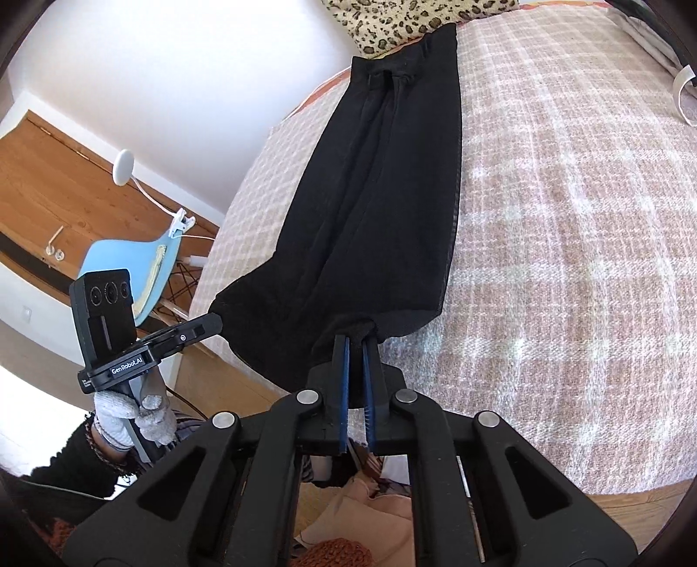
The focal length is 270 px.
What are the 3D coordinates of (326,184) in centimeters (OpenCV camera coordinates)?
(-2.4, -9.5, 26.6)

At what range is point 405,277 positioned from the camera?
0.160 meters

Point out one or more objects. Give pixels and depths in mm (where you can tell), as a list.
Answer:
- light blue chair (131, 271)
- garment (384, 196): 194 mm

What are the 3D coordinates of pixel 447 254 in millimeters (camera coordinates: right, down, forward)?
(58, -13, 152)

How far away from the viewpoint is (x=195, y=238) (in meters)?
1.578

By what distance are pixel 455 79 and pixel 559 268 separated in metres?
0.234

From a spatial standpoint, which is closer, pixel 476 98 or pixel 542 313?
pixel 542 313

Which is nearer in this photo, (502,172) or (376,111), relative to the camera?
(502,172)

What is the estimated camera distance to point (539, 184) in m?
0.135

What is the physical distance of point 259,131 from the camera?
0.916 meters

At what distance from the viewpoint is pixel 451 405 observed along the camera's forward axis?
0.126m

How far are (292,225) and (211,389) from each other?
5.093ft

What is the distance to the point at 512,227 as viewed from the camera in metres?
0.141

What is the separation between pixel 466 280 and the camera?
151mm

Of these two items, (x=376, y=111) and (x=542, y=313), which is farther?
(x=376, y=111)

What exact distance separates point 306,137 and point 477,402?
48.0 centimetres

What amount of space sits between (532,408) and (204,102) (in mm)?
1205

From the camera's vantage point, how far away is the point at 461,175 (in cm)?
18.3
